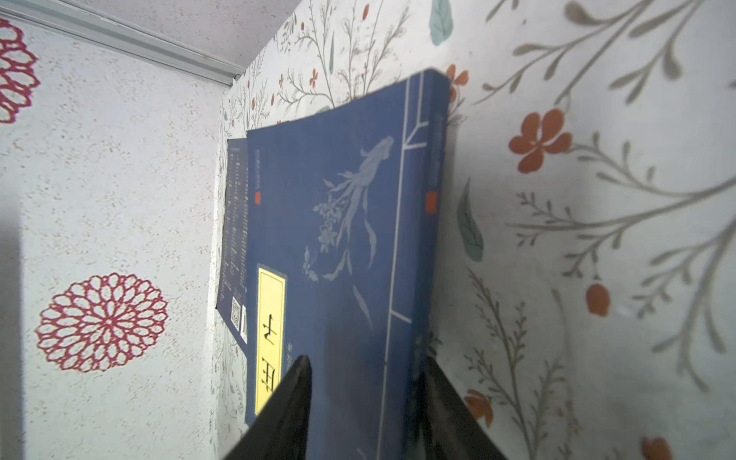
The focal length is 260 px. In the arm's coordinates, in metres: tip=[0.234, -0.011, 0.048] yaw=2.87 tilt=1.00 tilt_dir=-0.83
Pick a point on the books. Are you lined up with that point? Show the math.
Books: at (339, 239)
Where the gripper would land if lowered straight down: (377, 367)
Error right in the picture ≈ -0.023 m
Error up in the picture ≈ 0.045 m
Picture right, in the arm's axes = (cos(yaw), sin(yaw)) = (cos(2.87), sin(2.87)) = (-0.963, 0.268)
Picture up, in the arm's axes = (-sin(yaw), cos(yaw)) = (-0.268, -0.963)
Move = error right * picture right + error up * picture up = -0.023 * (-0.963, 0.268) + 0.045 * (-0.268, -0.963) = (0.010, -0.049) m
Goal = tip + move = (0.234, -0.011) + (0.010, -0.049) = (0.244, -0.060) m
Distance to move = sqrt(0.010^2 + (-0.049)^2) = 0.050 m
Lined up (within 0.02 m)? 0.050 >= 0.02, so no
